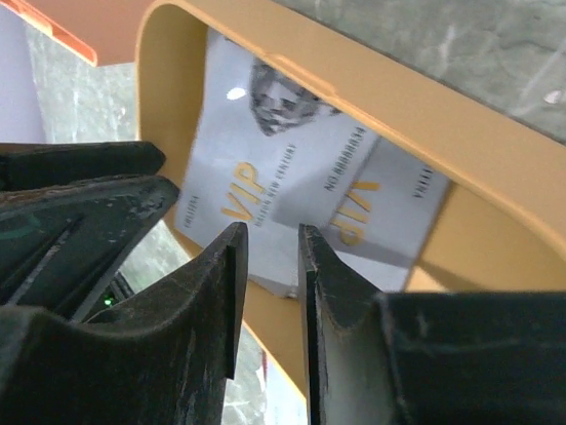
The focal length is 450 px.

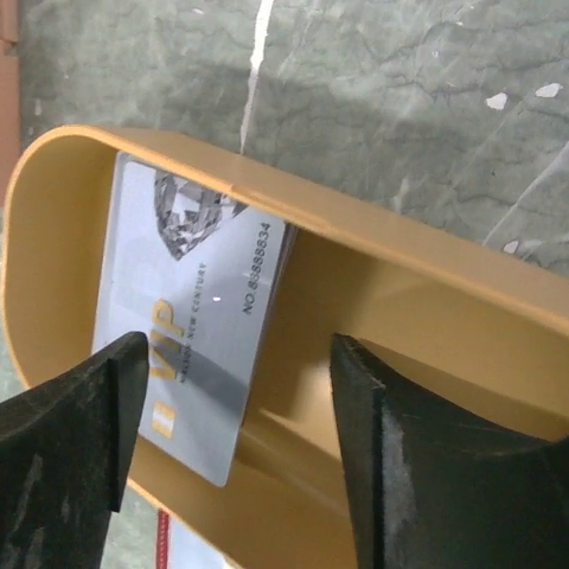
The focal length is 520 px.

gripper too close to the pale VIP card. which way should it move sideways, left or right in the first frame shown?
left

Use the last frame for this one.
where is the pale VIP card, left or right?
left

